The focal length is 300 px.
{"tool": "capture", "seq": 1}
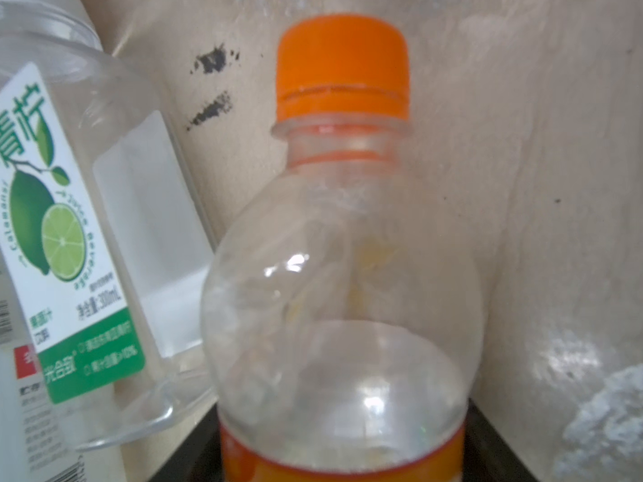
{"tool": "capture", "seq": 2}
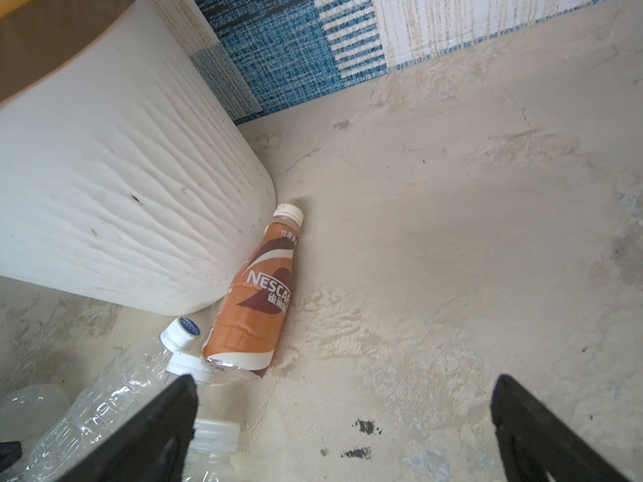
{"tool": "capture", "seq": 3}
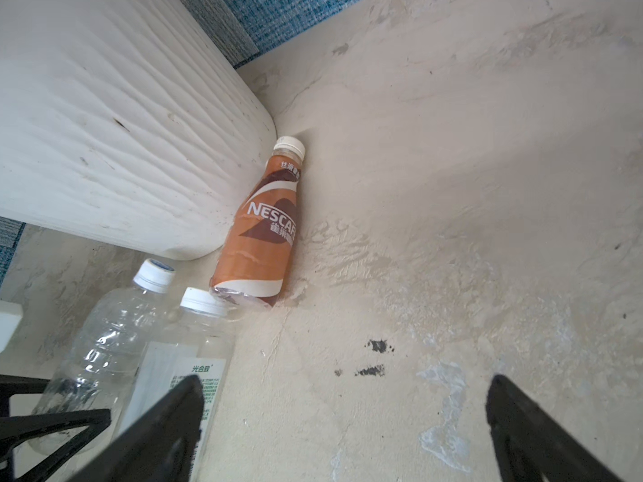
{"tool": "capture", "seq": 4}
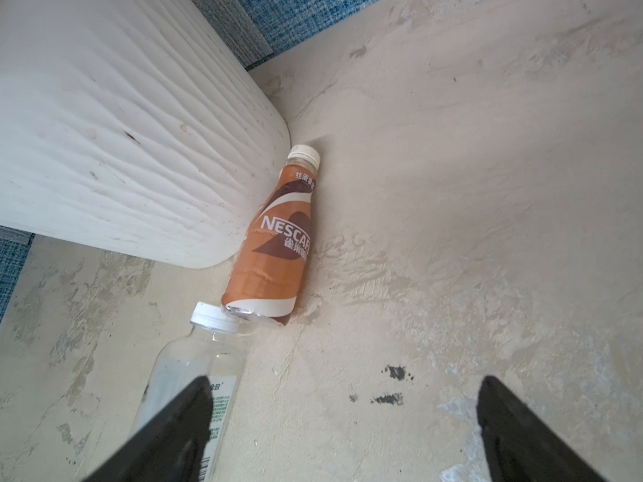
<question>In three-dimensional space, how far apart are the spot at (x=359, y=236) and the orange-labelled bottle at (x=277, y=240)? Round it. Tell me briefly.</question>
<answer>That's roughly 7 cm.</answer>
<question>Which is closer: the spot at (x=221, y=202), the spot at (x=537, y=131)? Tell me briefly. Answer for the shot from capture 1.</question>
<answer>I'd say the spot at (x=537, y=131).</answer>
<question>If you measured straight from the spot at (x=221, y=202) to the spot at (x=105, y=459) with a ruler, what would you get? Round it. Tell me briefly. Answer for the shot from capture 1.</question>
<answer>Just about 12 cm.</answer>
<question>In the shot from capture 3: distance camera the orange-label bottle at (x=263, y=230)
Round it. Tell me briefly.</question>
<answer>26 cm from the camera.</answer>
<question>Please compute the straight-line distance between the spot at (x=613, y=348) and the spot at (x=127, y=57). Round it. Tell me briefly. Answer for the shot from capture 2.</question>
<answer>About 38 cm apart.</answer>
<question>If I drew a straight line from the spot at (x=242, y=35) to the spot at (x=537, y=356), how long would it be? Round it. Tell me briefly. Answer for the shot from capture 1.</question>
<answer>Estimated: 14 cm.</answer>
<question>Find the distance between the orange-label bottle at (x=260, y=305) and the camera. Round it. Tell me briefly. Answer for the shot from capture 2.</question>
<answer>Approximately 27 cm.</answer>
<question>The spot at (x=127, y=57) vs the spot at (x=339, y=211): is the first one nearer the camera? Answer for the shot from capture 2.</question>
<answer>yes</answer>
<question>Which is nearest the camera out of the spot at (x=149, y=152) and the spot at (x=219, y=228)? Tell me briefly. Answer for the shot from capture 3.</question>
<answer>The spot at (x=149, y=152) is the nearer one.</answer>
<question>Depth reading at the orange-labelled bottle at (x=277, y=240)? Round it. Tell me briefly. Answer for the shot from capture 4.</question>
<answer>The camera is 25 cm from the orange-labelled bottle at (x=277, y=240).</answer>
